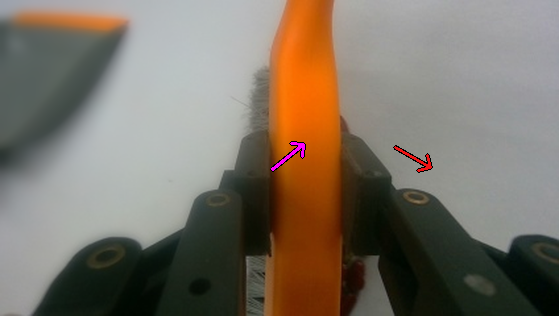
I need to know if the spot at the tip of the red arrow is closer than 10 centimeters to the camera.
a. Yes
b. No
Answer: b
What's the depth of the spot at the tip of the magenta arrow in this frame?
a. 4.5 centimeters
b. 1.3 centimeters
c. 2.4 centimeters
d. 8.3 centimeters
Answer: d
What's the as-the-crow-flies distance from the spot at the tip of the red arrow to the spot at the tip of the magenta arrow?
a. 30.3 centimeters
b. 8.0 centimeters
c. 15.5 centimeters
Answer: b
